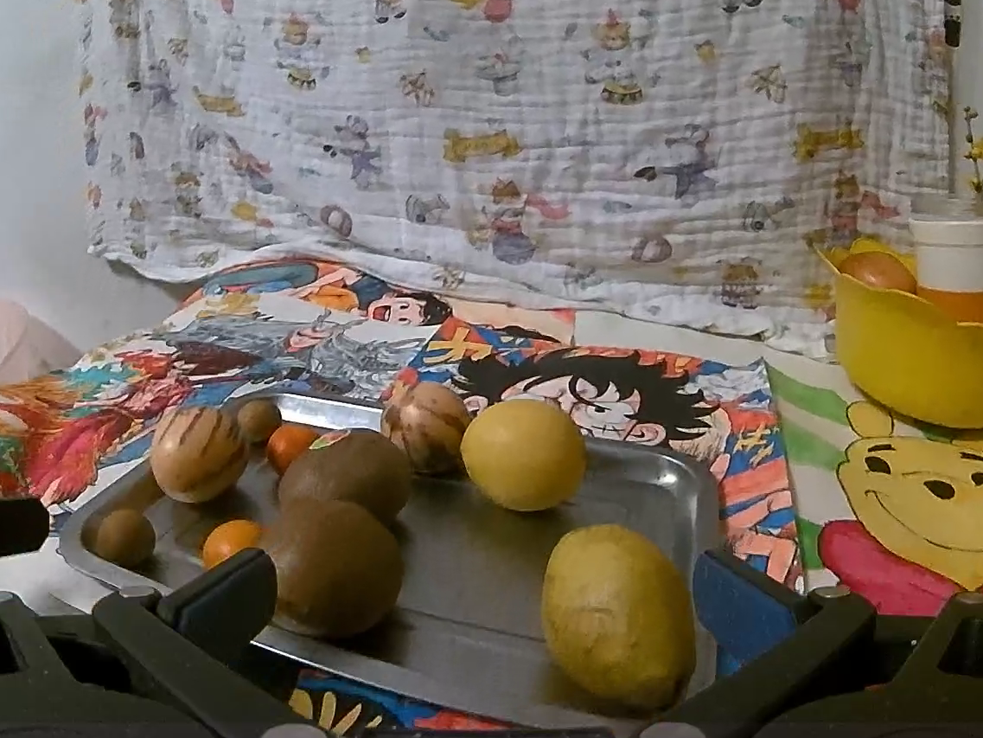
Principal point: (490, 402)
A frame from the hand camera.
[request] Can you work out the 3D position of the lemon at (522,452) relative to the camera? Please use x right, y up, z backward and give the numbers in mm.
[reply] 18, -25, -310
